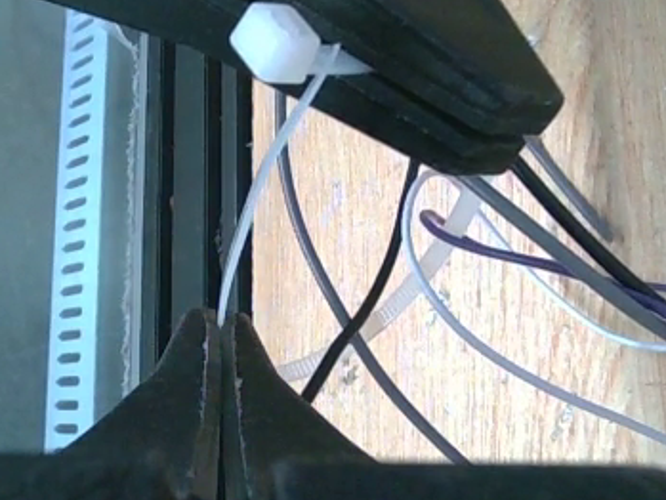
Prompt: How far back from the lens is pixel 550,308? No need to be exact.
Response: About 0.22 m.

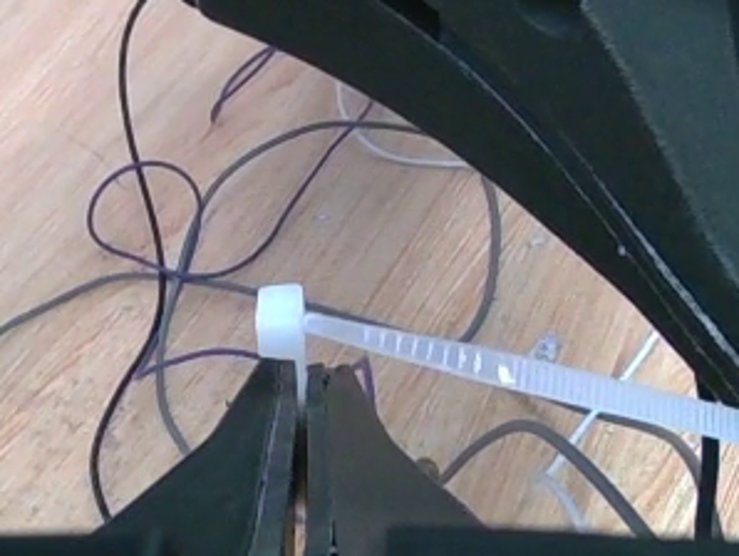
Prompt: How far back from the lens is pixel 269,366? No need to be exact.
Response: About 0.14 m.

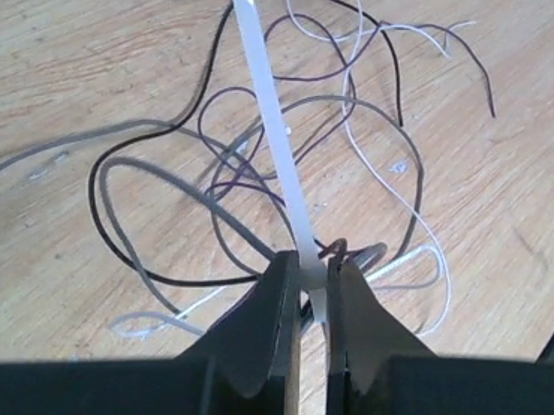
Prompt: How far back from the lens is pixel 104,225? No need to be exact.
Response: About 0.33 m.

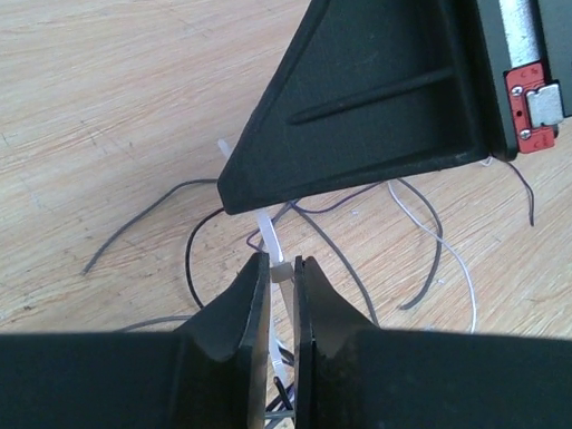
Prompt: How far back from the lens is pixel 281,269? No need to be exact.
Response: About 0.14 m.

